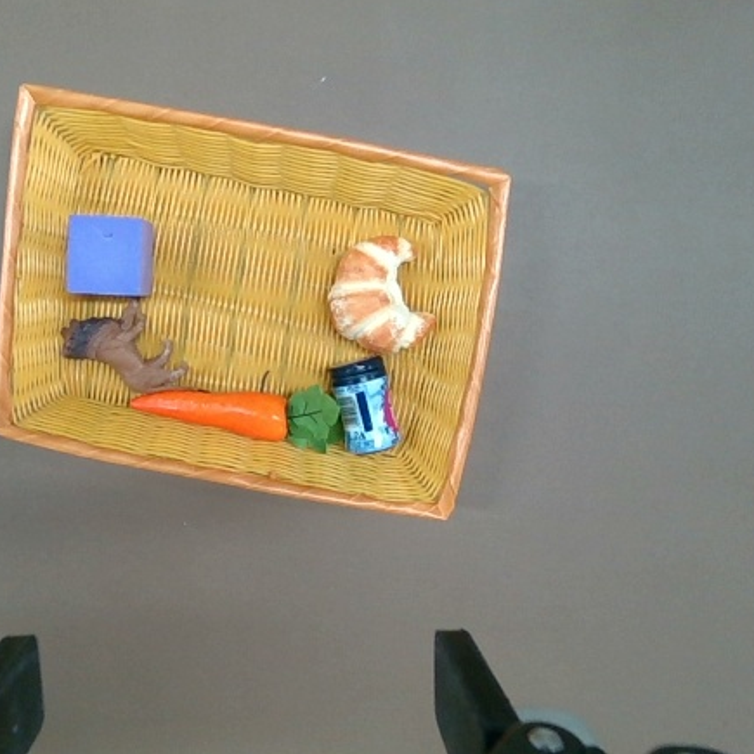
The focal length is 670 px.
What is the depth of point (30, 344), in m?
0.570
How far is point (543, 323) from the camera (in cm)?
60.0
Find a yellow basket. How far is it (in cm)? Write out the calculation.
Location: (37, 240)
Edge pixels: (5, 261), (486, 348)
Span in the image = sqrt((486 - 5)^2 + (348 - 261)^2) = 489 px
Real span: about 39.5 cm
Depth = focal length * real span / span in the image = 670 * 39.5 / 489 = 54.1 cm
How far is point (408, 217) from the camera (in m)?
0.587
